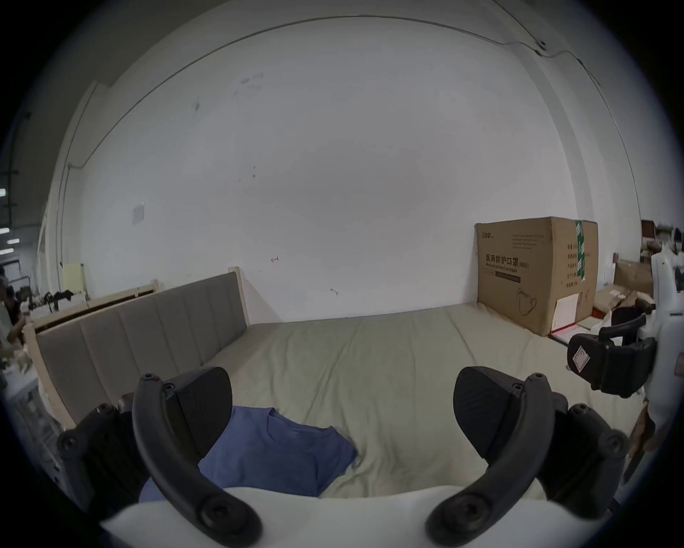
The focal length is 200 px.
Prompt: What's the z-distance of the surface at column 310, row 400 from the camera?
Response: 0.498 metres

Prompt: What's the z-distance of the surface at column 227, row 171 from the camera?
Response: 1.079 metres

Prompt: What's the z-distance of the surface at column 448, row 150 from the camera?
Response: 0.987 metres

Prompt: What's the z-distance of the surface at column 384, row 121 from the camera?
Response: 0.989 metres

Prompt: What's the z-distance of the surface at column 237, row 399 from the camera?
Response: 0.491 metres

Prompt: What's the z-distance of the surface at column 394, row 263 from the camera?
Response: 1.114 metres

